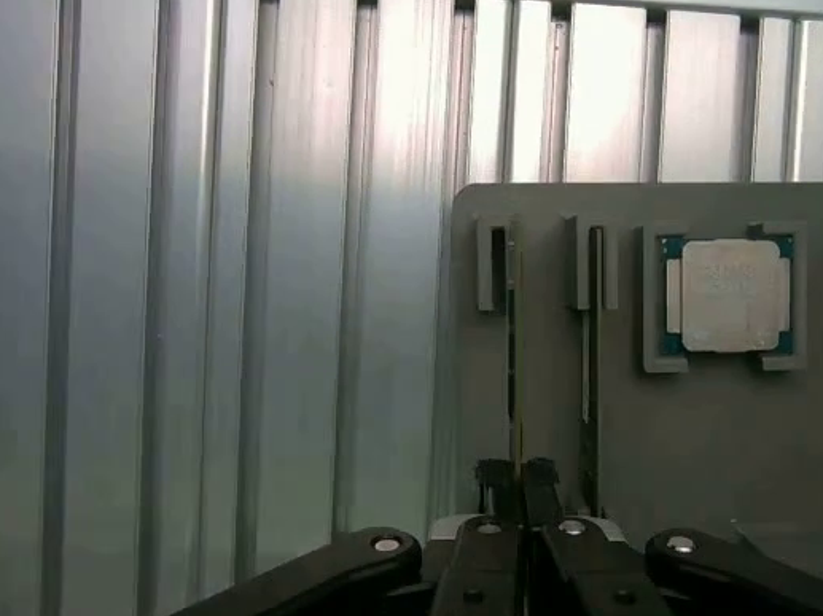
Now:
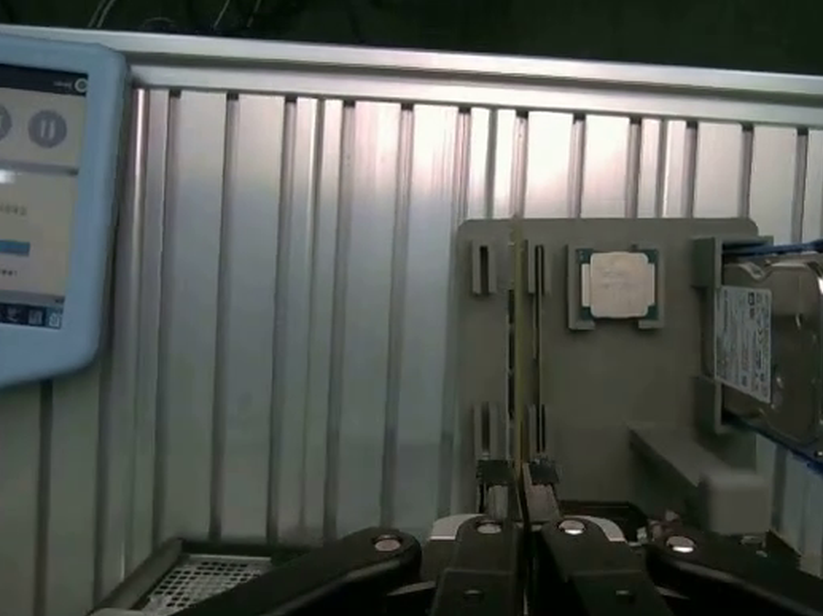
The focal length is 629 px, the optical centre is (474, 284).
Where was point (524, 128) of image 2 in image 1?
[564, 33]
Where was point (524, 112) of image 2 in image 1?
[565, 6]
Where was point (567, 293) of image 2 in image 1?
[641, 310]
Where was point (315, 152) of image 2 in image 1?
[214, 71]
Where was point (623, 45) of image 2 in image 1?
hidden
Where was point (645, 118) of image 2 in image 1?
[766, 17]
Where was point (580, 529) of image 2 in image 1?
on the gripper
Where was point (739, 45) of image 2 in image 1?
hidden
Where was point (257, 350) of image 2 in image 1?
[115, 406]
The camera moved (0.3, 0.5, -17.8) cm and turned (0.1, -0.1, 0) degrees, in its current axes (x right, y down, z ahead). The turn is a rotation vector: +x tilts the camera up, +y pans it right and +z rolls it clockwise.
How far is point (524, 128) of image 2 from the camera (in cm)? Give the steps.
In image 1: (564, 33)
Lens distortion: small
With the camera's turn undone = (564, 33) rotated by (-0.1, 0.1, 0) degrees = (565, 34)
Parallax in y = 34 - 128 = -94 px
Pixels from centre = 34 - 284 = -250 px
Depth = (focal length * move down - pixels from centre * move ahead) / parallax = (629 * 0.5 - (-250) * (-17.8)) / (-94) = (314.5 - 4450) / (-94) = -4135.5 / (-94) = 44.0 cm
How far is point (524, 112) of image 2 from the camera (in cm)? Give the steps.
In image 1: (565, 6)
Lens distortion: small
With the camera's turn undone = (565, 6) rotated by (-0.1, 0.1, 0) degrees = (566, 7)
Parallax in y = 7 - 112 = -105 px
Pixels from centre = 7 - 284 = -277 px
Depth = (focal length * move down - pixels from centre * move ahead) / parallax = (629 * 0.5 - (-277) * (-17.8)) / (-105) = (314.5 - 4930.6) / (-105) = -4616.1 / (-105) = 44.0 cm
